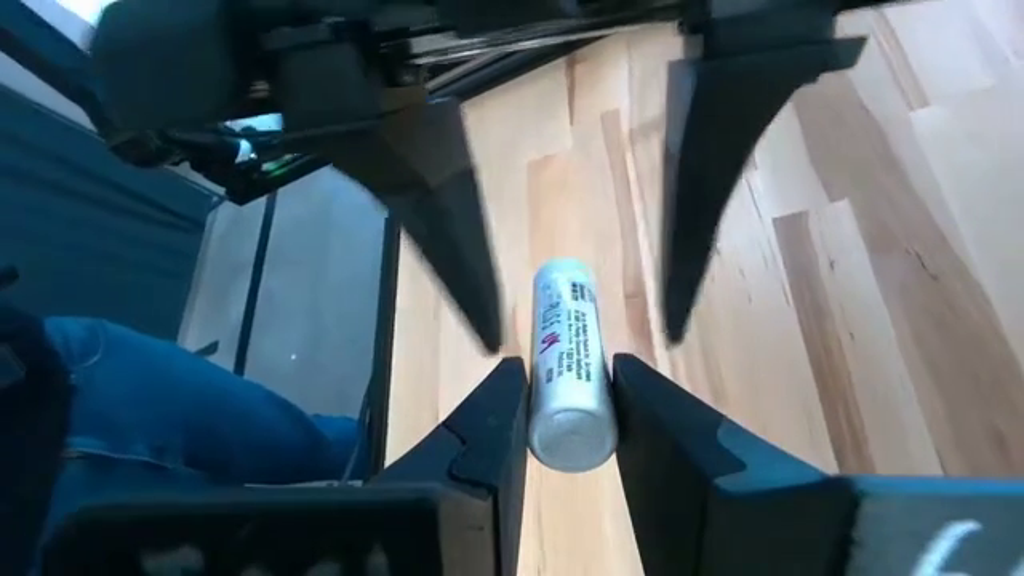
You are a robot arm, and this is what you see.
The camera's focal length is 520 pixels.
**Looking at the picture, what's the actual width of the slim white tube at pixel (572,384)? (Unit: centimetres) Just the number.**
1.4

